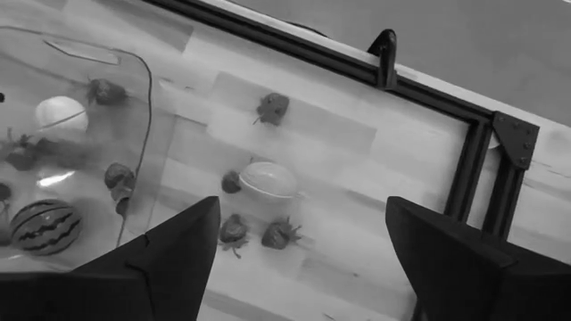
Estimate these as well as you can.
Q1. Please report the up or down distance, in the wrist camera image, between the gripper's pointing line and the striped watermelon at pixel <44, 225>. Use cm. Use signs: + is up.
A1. -11.4

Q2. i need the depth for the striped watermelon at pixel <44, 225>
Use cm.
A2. 29.9

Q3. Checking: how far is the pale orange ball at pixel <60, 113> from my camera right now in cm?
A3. 32.4

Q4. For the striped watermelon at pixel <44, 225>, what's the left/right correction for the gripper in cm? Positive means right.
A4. -25.9

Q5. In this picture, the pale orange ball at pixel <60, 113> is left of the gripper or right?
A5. left

